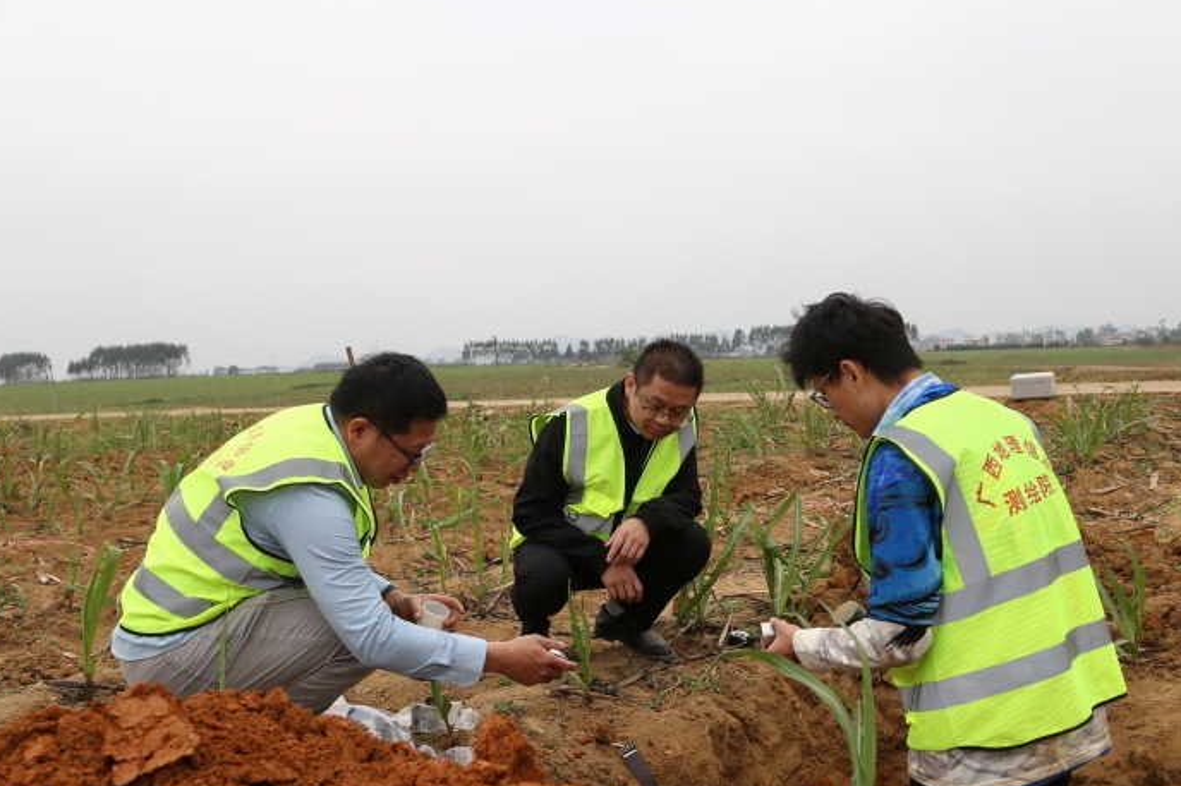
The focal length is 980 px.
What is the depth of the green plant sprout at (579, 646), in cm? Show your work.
Edges: (578, 596), (585, 698)
Physical size ≈ 32.1 cm
Size in the image = √((585 - 578)² + (698 - 596)²) = 102 px
Distance from the camera = focal length · physical size / size in the image = 980 · 32.1 / 102 = 308.4 cm
